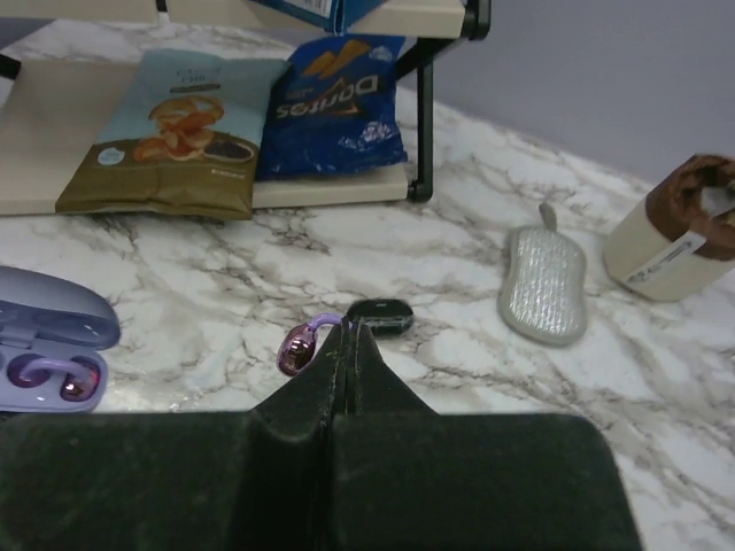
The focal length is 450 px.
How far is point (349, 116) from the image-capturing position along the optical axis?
1.589 feet

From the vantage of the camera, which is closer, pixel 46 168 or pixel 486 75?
pixel 46 168

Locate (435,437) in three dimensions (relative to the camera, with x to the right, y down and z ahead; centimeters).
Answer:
(0.5, 1.2, 3.3)

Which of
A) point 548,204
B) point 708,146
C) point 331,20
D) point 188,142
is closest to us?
point 331,20

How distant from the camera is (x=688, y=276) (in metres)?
0.465

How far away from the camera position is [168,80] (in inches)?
21.17

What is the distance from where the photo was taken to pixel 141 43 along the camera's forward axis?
0.664m

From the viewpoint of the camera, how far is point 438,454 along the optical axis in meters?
0.032

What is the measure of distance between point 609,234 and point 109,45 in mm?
738

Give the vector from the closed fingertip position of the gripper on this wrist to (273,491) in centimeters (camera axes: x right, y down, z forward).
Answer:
(-0.4, 0.3, -10.1)

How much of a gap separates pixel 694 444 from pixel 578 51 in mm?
464

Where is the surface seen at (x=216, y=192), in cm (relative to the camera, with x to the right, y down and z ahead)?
(-15.3, -8.5, 44.6)

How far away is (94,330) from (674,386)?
20.44 inches

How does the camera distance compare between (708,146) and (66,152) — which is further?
(708,146)

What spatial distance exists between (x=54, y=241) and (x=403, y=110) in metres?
0.467

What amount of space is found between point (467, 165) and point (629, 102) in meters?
0.219

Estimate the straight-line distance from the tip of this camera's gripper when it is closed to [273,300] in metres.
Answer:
0.320

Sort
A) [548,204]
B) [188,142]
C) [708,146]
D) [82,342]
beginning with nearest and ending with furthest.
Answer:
[82,342]
[188,142]
[548,204]
[708,146]

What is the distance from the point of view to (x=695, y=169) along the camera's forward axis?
1.449 feet

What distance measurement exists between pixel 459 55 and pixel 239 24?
377mm

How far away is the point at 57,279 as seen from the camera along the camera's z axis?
0.529ft

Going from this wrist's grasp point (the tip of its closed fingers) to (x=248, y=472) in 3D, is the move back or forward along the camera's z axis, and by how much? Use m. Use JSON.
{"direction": "back", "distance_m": 0.110}

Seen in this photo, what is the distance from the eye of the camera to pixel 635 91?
0.562 meters

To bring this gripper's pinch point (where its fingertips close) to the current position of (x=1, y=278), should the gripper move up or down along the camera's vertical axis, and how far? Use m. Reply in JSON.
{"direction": "up", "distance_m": 0.019}

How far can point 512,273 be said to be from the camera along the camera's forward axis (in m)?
0.498

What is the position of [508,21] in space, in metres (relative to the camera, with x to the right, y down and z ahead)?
(0.174, -0.324, 0.563)

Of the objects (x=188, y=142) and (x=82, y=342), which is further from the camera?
(x=188, y=142)
